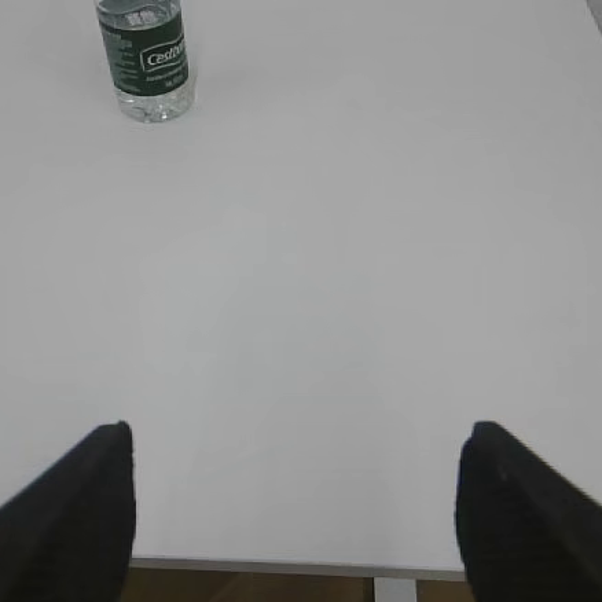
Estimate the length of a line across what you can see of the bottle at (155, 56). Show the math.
Physical size ≈ 5.7 cm
Edges: (109, 64), (186, 52)
Apparent size = √((186 − 109)² + (64 − 52)²) = 78 px
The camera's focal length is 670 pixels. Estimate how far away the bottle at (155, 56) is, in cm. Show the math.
Depth = focal length × physical size ÷ apparent size = 670 × 5.7 ÷ 78 = 49.0 cm
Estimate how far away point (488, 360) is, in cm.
40.1
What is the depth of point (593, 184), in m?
0.50
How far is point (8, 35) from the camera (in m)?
0.60
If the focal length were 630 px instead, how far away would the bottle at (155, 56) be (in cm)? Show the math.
Depth = focal length × physical size ÷ apparent size = 630 × 5.7 ÷ 78 = 46.0 cm
